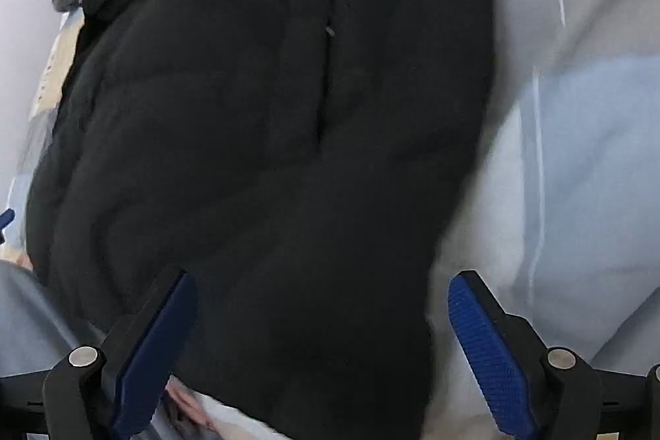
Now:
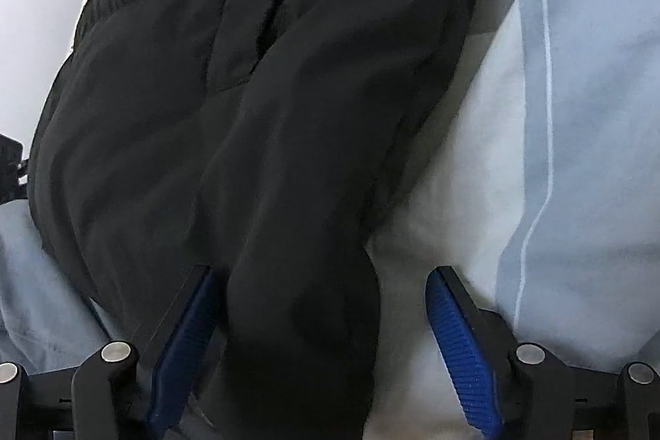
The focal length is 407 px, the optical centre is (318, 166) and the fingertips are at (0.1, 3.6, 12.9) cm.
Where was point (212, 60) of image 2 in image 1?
[268, 140]
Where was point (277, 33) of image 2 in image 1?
[330, 121]
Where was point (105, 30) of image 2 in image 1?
[137, 97]
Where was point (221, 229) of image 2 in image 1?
[293, 284]
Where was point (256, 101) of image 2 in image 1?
[323, 181]
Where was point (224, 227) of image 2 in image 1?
[296, 281]
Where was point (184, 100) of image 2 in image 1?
[243, 174]
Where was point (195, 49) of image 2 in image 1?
[249, 129]
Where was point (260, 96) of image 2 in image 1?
[325, 177]
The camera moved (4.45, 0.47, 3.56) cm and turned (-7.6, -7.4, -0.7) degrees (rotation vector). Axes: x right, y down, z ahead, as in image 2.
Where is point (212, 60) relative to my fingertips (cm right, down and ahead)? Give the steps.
Match in image 1: (268, 140)
Lens distortion: small
Corrected for the turn = (268, 140) rotated by (7.6, 7.4, 0.7) degrees = (321, 85)
Parallax in x = 321 − 212 = 109 px
Pixels from centre = 321 − 318 = 3 px
Depth = (focal length × move right − pixels from centre × move ahead) ÷ parallax = (407 × 4.45 − 3 × 3.56) ÷ 109 = (1811.15 − 10.68) ÷ 109 = 1800.47 ÷ 109 = 16.5 cm
Right of the camera ≈ -4.5 cm
Down from the camera ≈ -4.5 cm
From the fingertips = (right, down, depth) − fingertips = (-4.5, -4.5, 16.5) − (0.1, 3.6, 12.9) = (-4.6, -8.1, 3.6) cm
If I closed now, would that point be between the fingertips? no
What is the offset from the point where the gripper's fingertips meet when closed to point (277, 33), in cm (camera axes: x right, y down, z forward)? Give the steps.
Match in image 1: (330, 121)
Lens distortion: small
Corrected for the turn = (330, 121) rotated by (7.6, 7.4, 0.7) degrees = (385, 65)
Parallax in x = 385 − 277 = 108 px
Pixels from centre = 385 − 318 = 67 px
Depth = (focal length × move right − pixels from centre × move ahead) ÷ parallax = (407 × 4.45 − 67 × 3.56) ÷ 108 = (1811.15 − 238.52) ÷ 108 = 1572.63 ÷ 108 = 14.6 cm
Right of the camera ≈ -1.5 cm
Down from the camera ≈ -4.9 cm
From the fingertips = (right, down, depth) − fingertips = (-1.5, -4.9, 14.6) − (0.1, 3.6, 12.9) = (-1.6, -8.5, 1.7) cm
If I closed now, would that point be between the fingertips? no
